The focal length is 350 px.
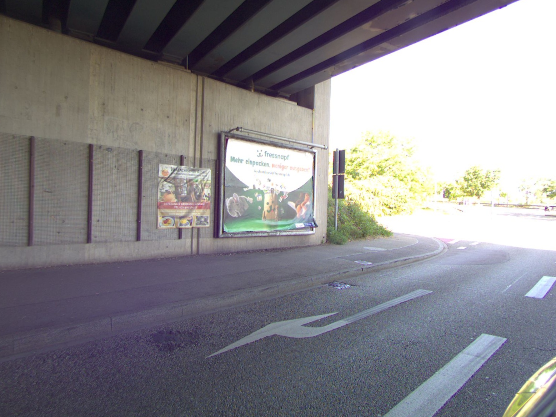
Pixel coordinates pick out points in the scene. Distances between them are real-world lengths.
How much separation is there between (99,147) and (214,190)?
305 cm

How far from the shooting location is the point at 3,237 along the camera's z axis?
615cm

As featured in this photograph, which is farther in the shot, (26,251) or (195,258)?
(195,258)

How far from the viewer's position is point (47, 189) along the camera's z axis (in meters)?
6.62

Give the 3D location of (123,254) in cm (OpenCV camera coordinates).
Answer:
(-344, 97, 766)

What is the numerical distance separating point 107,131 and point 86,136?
440 millimetres

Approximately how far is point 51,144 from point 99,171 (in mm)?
1016

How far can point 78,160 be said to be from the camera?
6997mm

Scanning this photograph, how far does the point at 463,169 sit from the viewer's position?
62549 mm

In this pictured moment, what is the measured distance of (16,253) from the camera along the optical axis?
6315mm

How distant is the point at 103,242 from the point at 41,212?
1326 millimetres

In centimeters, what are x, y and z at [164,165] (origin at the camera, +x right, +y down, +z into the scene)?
(-271, -100, 830)

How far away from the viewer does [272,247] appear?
1061 centimetres

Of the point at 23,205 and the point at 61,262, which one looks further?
the point at 61,262

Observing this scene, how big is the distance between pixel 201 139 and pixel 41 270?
182 inches

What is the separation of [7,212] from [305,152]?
26.6ft

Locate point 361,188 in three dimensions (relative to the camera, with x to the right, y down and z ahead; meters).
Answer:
(11.50, -2.66, 50.19)

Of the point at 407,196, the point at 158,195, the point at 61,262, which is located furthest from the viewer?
the point at 407,196

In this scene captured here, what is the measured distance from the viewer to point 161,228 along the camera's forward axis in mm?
8306

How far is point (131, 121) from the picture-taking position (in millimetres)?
7743

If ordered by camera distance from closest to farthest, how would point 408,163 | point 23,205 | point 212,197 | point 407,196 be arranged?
point 23,205 < point 212,197 < point 407,196 < point 408,163

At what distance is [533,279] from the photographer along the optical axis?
8.10 m

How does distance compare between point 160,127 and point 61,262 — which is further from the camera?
point 160,127
